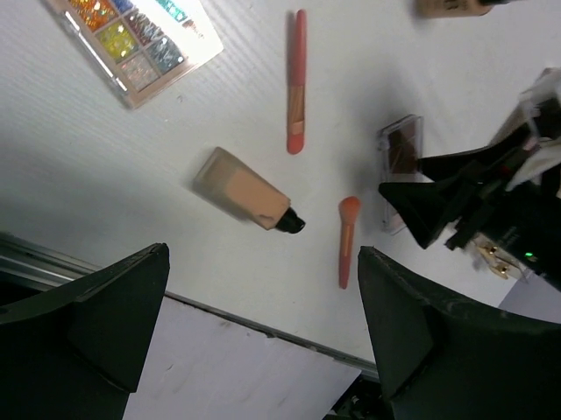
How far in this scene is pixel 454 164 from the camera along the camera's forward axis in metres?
0.337

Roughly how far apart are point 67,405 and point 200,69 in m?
0.207

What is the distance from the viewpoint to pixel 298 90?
26.6cm

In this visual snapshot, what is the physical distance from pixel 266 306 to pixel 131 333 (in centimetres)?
25.4

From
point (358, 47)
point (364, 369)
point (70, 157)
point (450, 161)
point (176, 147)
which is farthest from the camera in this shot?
point (364, 369)

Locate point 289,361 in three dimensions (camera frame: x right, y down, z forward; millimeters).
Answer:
(19, 177, 408)

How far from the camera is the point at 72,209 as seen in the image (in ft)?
0.739

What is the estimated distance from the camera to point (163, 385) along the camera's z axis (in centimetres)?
32.1

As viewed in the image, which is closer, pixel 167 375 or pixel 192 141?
pixel 192 141

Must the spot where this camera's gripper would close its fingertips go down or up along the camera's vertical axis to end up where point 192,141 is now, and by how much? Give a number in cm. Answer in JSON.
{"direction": "up", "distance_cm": 6.9}

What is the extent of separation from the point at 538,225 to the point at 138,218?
29.5 centimetres

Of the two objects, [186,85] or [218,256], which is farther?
[218,256]

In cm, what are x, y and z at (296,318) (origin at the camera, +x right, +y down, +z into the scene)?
(2.6, 12.0, 39.0)

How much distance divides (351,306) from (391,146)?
207 millimetres

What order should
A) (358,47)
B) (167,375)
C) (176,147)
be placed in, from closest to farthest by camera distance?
(176,147)
(358,47)
(167,375)

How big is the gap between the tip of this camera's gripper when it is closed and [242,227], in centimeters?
15.3

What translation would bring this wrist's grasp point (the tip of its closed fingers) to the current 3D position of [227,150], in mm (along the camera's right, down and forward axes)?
(-30, -65, 115)

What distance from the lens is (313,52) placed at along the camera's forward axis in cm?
26.8

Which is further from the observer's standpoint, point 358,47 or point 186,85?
point 358,47

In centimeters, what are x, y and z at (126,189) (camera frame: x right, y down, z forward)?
(-10.2, -1.7, 23.8)

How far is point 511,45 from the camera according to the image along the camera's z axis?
38.8cm

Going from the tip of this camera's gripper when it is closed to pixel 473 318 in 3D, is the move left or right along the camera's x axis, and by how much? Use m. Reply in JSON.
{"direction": "right", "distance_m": 0.047}

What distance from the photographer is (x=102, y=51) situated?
19.9cm

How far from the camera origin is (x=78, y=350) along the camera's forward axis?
84 millimetres

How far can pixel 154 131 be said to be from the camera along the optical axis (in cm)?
23.2

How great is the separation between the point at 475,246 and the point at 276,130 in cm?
42.1

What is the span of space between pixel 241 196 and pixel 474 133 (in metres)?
0.330
